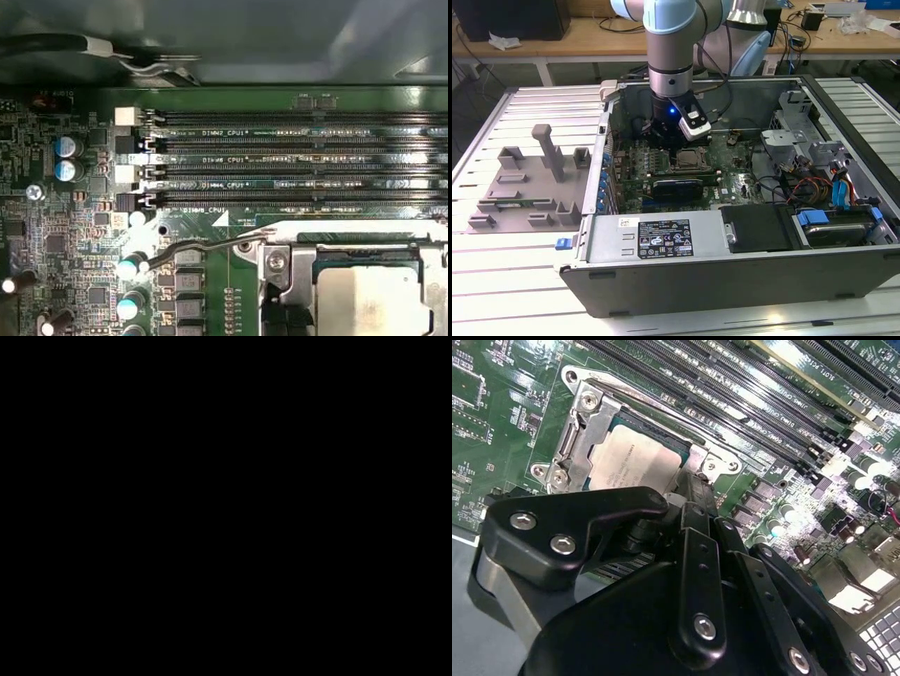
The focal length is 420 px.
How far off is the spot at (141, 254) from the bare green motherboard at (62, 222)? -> 1.4 in
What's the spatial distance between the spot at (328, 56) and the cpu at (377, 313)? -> 3.9 in
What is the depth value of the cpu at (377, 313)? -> 6.1 in
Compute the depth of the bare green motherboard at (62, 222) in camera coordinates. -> 6.7 in
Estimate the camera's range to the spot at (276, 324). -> 5.9 in
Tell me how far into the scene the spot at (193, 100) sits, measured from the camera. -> 6.5 in
